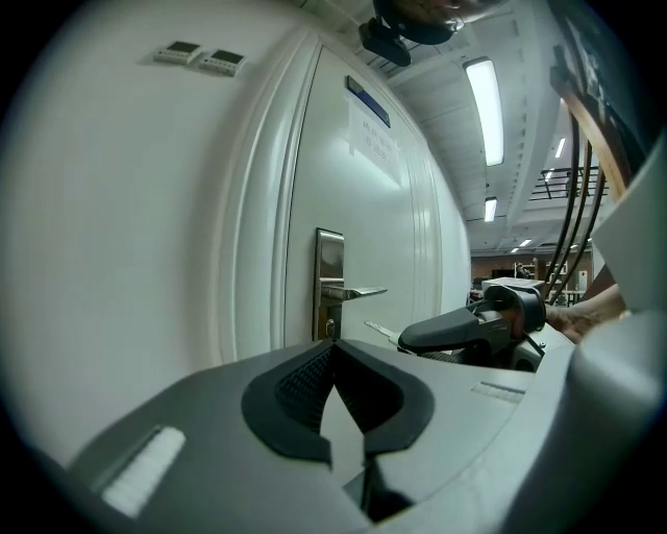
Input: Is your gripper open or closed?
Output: Partly open, with the tips touching or nearly so
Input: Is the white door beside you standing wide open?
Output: No, the white door is shut.
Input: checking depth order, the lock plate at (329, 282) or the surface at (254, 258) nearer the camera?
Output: The surface at (254, 258).
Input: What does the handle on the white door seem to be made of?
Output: The door handle seems to be made of shiny metal.
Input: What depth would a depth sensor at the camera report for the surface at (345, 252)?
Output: 14 in.
